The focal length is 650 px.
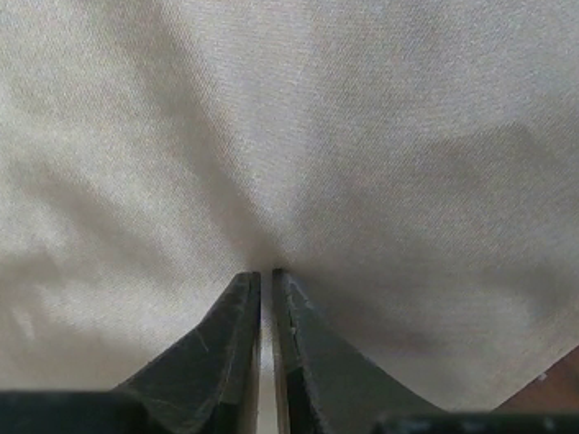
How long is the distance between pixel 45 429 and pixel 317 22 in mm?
106

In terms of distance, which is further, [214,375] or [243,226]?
[243,226]

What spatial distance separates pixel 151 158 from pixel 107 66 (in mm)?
22

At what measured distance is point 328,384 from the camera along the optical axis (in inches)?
3.30

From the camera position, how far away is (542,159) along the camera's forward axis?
4.83 inches

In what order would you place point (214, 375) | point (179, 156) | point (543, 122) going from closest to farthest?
point (214, 375) → point (543, 122) → point (179, 156)

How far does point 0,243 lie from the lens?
16.8 centimetres

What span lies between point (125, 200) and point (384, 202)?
6.1 centimetres

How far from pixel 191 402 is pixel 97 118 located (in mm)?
89

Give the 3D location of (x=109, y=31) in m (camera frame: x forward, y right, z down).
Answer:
(0.136, -0.039, -0.040)

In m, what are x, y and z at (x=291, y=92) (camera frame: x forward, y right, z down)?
(0.131, 0.000, -0.025)

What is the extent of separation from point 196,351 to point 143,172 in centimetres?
6.3

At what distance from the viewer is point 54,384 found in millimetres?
187

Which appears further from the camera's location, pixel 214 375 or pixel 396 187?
pixel 396 187

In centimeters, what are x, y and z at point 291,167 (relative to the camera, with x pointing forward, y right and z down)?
(13.5, 0.0, -1.0)

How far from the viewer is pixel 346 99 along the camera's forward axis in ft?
0.419

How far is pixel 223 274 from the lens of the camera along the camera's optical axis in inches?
6.06

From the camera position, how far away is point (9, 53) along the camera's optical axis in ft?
0.479

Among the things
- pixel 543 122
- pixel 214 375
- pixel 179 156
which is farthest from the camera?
pixel 179 156

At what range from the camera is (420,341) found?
14.7 cm

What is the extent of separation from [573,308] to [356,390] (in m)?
0.072

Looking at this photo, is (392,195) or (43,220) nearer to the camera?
(392,195)

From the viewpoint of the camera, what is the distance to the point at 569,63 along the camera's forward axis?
11.5cm
